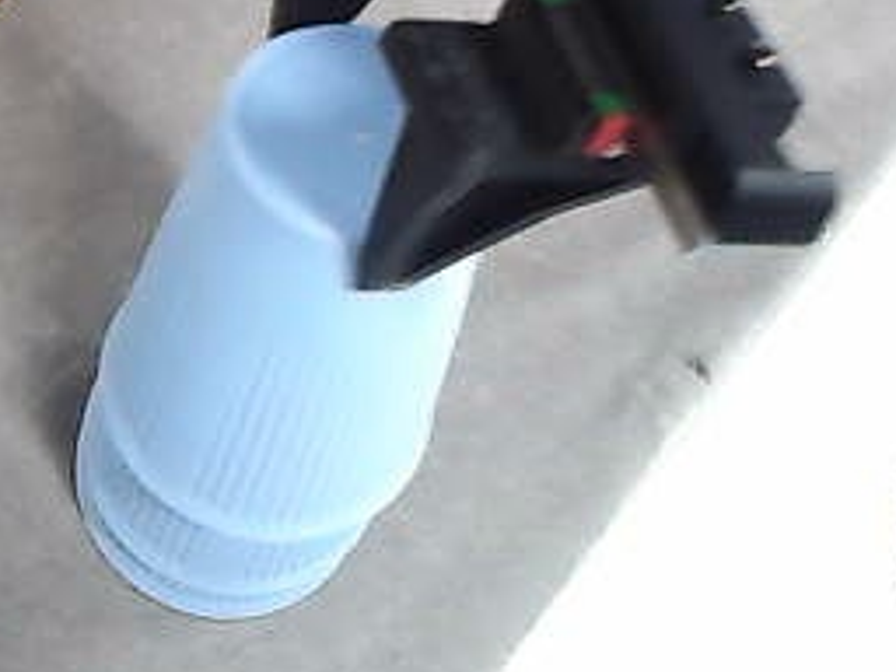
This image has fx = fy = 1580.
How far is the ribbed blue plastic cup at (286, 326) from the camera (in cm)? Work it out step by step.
Real span: about 7.2 cm
Endpoints: (144, 257), (436, 399)
Span in the image = sqrt((436 - 144)^2 + (399 - 257)^2) = 325 px
Depth = focal length * real span / span in the image = 1580 * 7.2 / 325 = 35.0 cm
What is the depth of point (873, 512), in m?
0.495
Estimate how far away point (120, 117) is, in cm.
51.0
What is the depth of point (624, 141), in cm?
24.6
